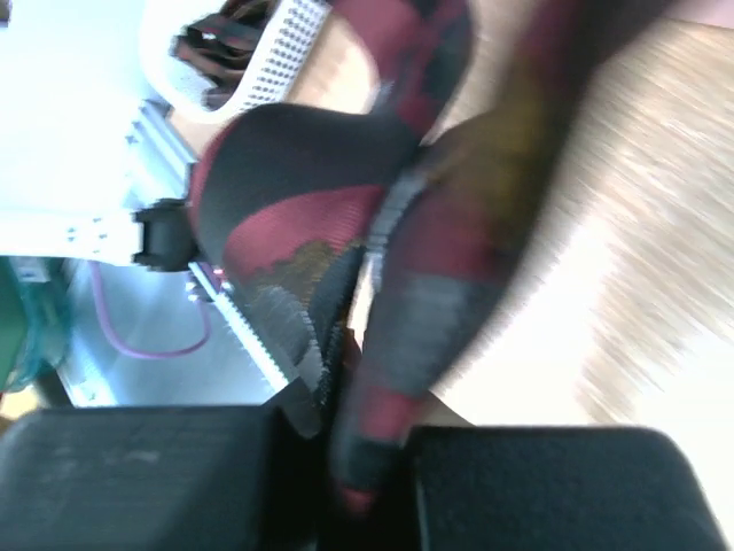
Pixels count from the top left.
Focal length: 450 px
1. Depth-wise, which is further back, the spot at pixel (634, 400) or the spot at pixel (79, 390)?
the spot at pixel (79, 390)
2. Depth of the spot at pixel (14, 164) from the viewer?
~687 mm
3. Guess how far the spot at pixel (603, 193) is from the lens.
~393 mm
